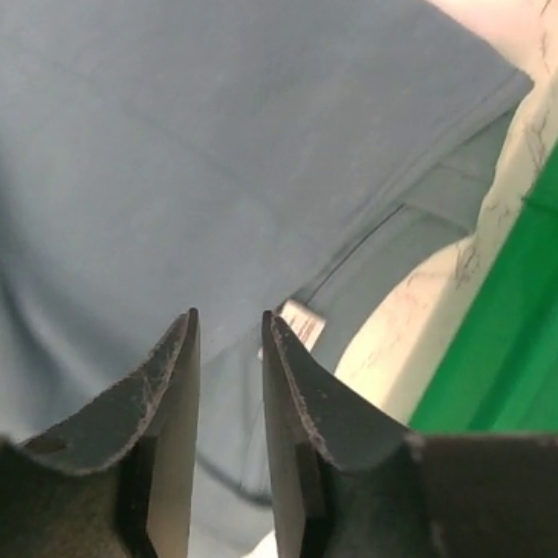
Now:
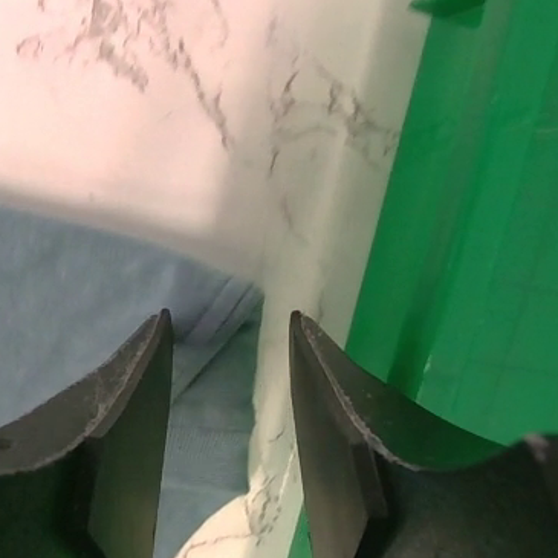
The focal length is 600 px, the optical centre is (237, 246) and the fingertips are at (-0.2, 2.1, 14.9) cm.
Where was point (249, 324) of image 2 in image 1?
[509, 112]
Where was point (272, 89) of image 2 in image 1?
out of view
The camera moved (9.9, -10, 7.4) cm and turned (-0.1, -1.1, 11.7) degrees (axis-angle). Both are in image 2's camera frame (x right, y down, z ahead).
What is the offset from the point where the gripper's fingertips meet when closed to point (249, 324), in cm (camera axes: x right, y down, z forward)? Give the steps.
Same point in image 1: (509, 112)
Lens distortion: small
With the camera's turn undone = (509, 112) rotated by (0.1, 1.1, -11.7) degrees = (490, 56)
Disparity in y = 56 - 324 = -268 px
Pixels from centre = 56 - 246 = -190 px
Depth = (focal length * move down - pixels from centre * move ahead) / disparity = (600 * (-10) - (-190) * 7.4) / (-268) = (-6000 - (-1406)) / (-268) = -4594 / (-268) = 17.1 cm
Right of the camera = (x - centre x) * depth / focal length = (249 - 237) * 17.1 / 600 = 0.3 cm
Down from the camera = (y - centre y) * depth / focal length = (324 - 246) * 17.1 / 600 = 2.2 cm
From the fingertips = (right, down, depth) - fingertips = (0.3, 2.2, 17.1) - (-0.2, 2.1, 14.9) = (0.5, 0.1, 2.2) cm
Between the fingers? maybe
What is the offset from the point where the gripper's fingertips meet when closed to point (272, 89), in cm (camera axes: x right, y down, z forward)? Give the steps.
Same point in image 1: out of view, so can't triangulate
Estimated depth ≈ 16.5 cm
Right of the camera = (x - centre x) * depth / focal length = (272 - 237) * 16.5 / 600 = 1.0 cm
Down from the camera = (y - centre y) * depth / focal length = (89 - 246) * 16.5 / 600 = -4.3 cm
From the fingertips = (right, down, depth) - fingertips = (1.0, -4.3, 16.5) - (-0.2, 2.1, 14.9) = (1.2, -6.4, 1.6) cm
Between the fingers? no
